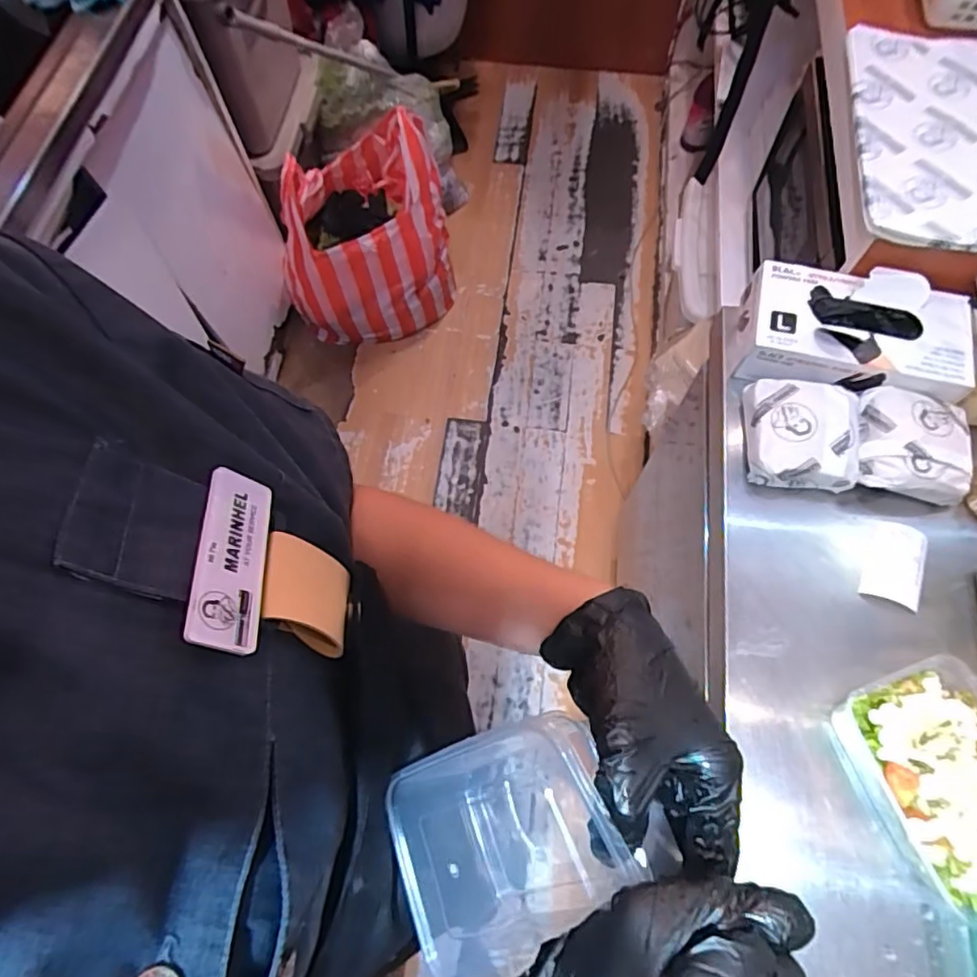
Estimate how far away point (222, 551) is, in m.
0.225
